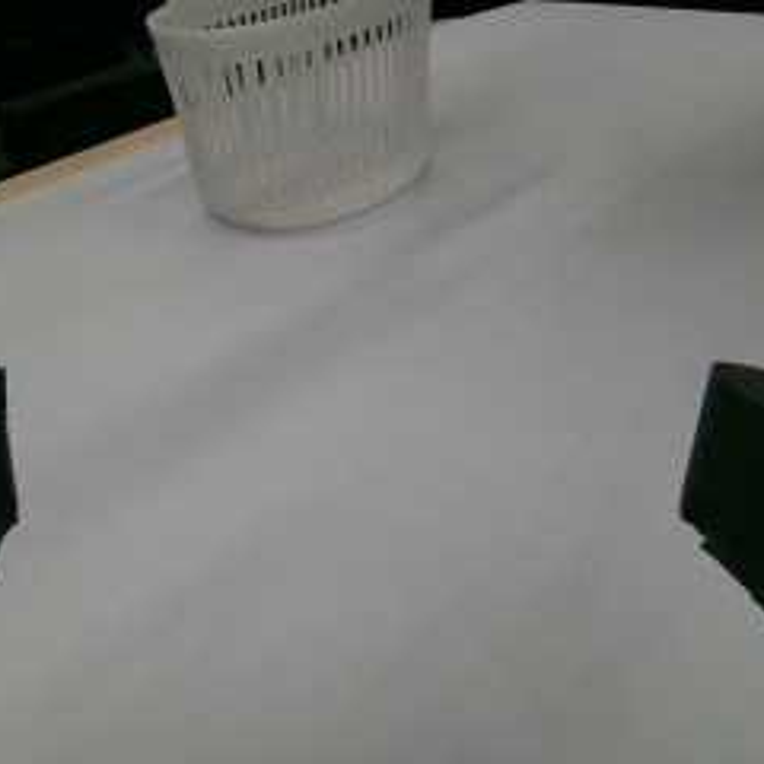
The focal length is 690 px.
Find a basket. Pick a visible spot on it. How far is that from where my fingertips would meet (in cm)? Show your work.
Where the fingertips would meet: pixel (361, 394), depth ≈ 11.2 cm
Basket: pixel (291, 71), depth ≈ 29.2 cm
Forward = object depth - fingertip depth = 29.2 - 11.2 = 18.0 cm
Right of the fingertips ≈ -1.3 cm
Down from the fingertips ≈ -13.4 cm
Total distance = √(forward² + right² + down²) = √(18.0² + (-1.3)² + (-13.4)²) = 22.5 cm
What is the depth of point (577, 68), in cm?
48.0
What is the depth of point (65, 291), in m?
0.322
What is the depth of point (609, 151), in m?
0.368
